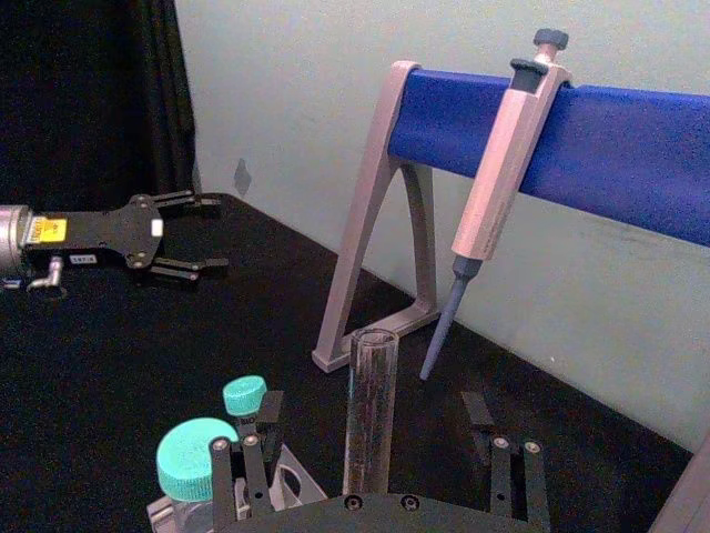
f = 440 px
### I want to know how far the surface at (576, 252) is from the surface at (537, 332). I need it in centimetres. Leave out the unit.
9.4

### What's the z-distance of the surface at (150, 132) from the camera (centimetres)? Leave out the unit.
88.0

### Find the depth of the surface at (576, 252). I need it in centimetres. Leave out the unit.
38.5

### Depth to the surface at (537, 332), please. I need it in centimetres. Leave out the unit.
43.5

